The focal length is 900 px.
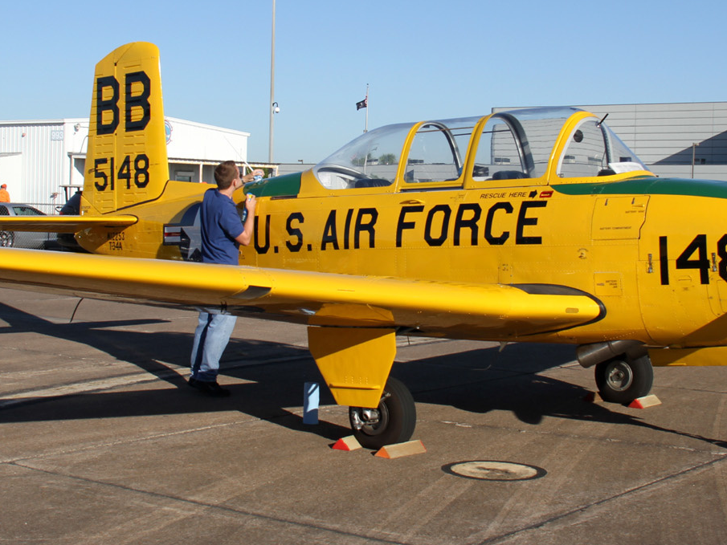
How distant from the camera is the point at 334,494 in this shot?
4.56m

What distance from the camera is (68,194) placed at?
3009 cm

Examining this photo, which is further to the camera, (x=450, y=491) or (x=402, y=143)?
(x=402, y=143)

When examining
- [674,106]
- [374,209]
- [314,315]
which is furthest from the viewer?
[674,106]

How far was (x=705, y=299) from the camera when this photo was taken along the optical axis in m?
5.03

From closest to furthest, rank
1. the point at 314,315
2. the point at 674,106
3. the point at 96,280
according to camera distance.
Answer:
the point at 96,280, the point at 314,315, the point at 674,106

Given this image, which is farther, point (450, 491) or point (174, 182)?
point (174, 182)

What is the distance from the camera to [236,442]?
560cm

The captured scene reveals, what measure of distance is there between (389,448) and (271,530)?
1.48 m

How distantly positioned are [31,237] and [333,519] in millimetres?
18658

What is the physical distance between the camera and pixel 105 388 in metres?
7.27

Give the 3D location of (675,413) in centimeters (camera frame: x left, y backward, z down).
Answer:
(-226, -650, 102)

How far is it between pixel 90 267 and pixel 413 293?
1636 millimetres

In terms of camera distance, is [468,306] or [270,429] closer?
[468,306]

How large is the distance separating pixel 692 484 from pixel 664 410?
1950 mm

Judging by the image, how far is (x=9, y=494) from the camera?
14.7 feet

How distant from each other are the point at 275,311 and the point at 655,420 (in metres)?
2.85

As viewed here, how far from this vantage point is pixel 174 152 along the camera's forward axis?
38947 millimetres

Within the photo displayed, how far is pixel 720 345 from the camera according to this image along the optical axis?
523 cm

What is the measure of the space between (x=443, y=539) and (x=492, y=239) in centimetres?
230

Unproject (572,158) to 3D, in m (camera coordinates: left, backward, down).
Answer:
(-1.33, -5.66, -0.72)

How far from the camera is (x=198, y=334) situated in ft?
23.6

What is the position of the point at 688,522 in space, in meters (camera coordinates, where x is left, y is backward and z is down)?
(-1.48, -4.11, 1.14)
